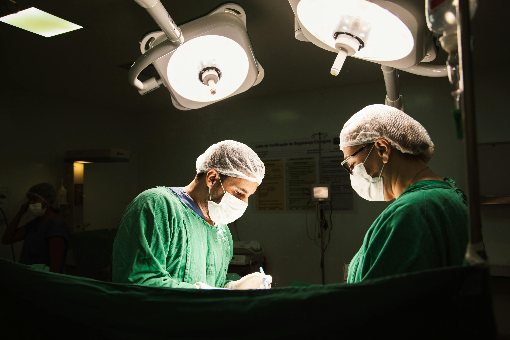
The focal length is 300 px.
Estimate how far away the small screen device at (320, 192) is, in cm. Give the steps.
Opposite edges: (310, 192), (330, 192)
Actual size ~ 16.9 cm
Size in the image = 330 - 310 = 20 px
Distance from the camera = focal length * actual size / size in the image = 300 * 16.9 / 20 = 253.5 cm
